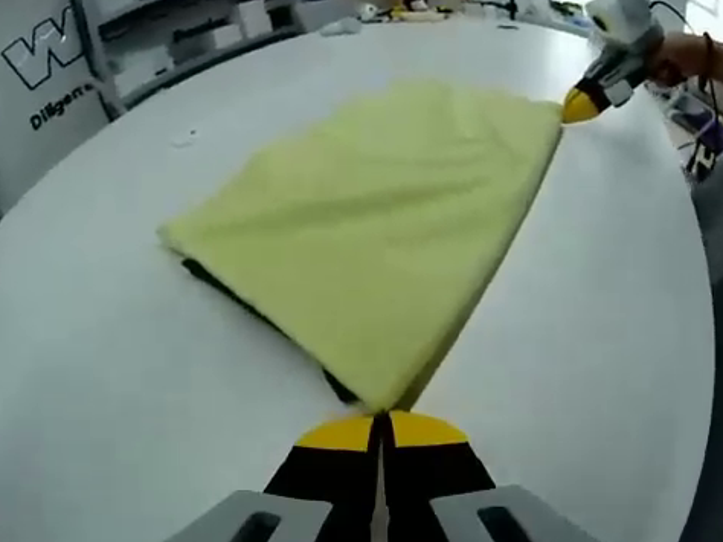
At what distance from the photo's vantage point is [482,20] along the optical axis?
1128 millimetres

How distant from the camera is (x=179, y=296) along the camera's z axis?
18.2 centimetres

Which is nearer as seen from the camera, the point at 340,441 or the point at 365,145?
the point at 340,441

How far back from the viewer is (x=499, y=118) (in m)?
0.284

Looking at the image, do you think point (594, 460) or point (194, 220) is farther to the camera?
point (194, 220)

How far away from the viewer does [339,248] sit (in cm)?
17.8

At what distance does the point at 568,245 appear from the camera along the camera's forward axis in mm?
173

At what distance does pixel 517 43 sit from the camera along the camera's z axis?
0.668 metres

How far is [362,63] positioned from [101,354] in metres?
0.584

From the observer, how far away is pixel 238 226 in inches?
7.74

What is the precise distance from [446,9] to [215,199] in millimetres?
1893

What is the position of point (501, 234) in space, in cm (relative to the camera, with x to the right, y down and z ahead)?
(8.1, -2.1, 17.6)

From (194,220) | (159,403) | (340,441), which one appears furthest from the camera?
(194,220)

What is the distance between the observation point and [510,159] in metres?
0.229

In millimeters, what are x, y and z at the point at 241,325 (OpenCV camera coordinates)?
(-64, 29, 163)

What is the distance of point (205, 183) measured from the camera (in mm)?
270

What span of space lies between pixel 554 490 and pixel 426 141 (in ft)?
0.844

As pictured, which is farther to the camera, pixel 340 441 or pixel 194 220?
pixel 194 220

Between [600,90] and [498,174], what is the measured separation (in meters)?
0.206

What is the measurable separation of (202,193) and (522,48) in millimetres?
828

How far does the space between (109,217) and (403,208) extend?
12.17 inches

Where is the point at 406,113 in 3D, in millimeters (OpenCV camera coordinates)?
(45, -159, 299)

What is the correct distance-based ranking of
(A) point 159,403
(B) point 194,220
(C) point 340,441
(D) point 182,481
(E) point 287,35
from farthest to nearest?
(E) point 287,35, (B) point 194,220, (A) point 159,403, (D) point 182,481, (C) point 340,441
